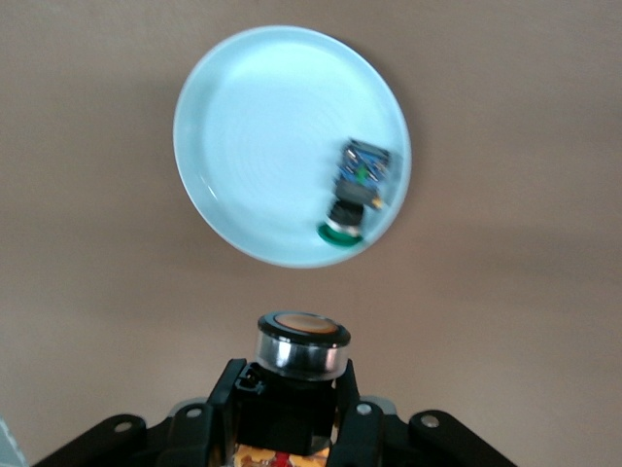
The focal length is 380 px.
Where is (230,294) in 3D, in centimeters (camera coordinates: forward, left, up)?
(38.5, 8.5, -5.8)

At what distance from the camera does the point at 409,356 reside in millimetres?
375

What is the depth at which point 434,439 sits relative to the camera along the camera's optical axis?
10.0cm

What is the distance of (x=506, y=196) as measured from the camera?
0.939 ft

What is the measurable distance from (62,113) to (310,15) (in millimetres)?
235

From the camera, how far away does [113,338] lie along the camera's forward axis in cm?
45.2

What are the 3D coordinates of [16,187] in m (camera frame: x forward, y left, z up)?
(0.378, 0.302, 0.051)

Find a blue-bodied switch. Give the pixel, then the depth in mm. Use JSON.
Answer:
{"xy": [358, 185], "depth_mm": 274}

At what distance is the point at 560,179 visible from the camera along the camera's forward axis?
0.274 metres

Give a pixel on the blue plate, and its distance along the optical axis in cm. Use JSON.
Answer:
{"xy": [262, 146], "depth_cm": 30.3}

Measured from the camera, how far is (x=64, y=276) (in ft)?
1.381

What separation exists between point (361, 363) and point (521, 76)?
292mm

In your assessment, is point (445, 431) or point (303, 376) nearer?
point (445, 431)

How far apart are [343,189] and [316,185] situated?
0.116ft

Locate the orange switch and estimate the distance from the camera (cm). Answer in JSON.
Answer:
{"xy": [301, 348], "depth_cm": 12.6}

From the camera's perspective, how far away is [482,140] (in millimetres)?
272

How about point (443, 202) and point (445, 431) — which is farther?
point (443, 202)

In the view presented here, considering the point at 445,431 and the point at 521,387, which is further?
the point at 521,387

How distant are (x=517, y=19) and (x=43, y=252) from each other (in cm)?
48.7

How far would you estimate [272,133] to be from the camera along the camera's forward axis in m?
0.297
